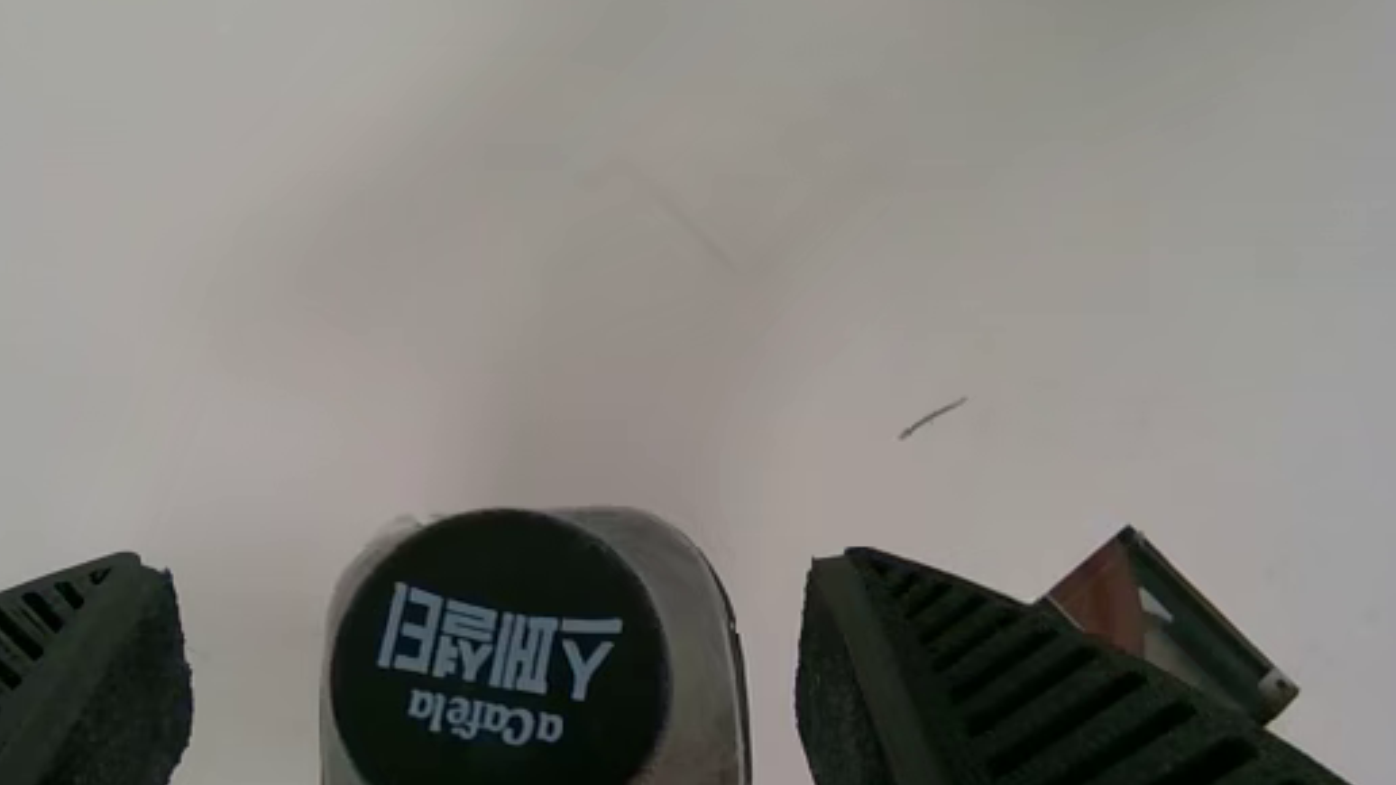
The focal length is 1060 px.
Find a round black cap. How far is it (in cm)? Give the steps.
Pixel: (499, 672)
Edge pixels: (331, 679), (666, 679)
Apparent span = 666 − 331 = 335 px
True span ≈ 3.7 cm
Depth = focal length × true span / apparent span = 1060 × 3.7 / 335 = 11.7 cm
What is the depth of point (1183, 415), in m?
0.296
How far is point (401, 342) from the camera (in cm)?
31.3
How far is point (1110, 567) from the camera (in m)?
0.285
